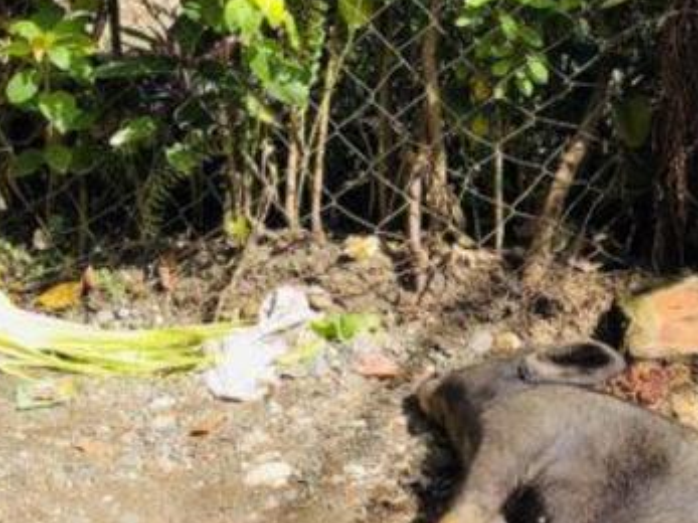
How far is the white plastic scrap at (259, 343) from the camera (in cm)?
409.8
